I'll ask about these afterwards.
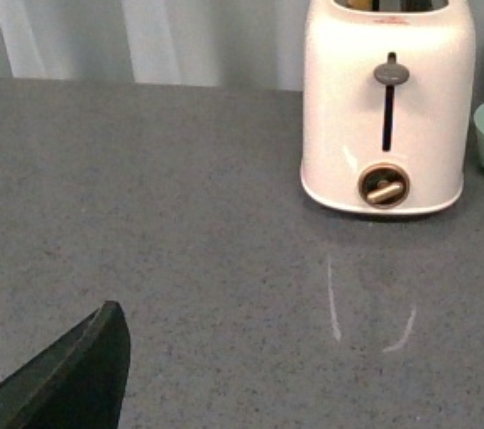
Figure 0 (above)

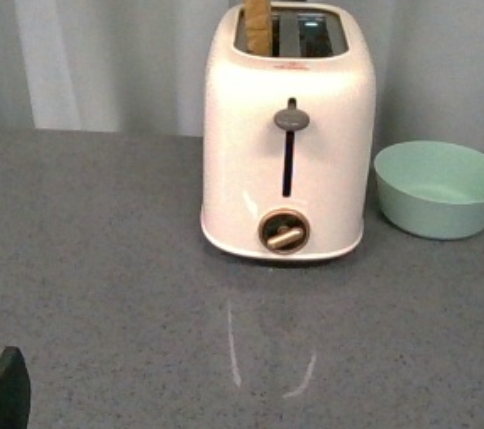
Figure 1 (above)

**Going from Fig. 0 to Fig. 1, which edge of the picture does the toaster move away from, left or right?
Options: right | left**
right

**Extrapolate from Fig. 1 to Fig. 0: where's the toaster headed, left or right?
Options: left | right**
right

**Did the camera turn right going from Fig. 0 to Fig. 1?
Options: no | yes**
yes

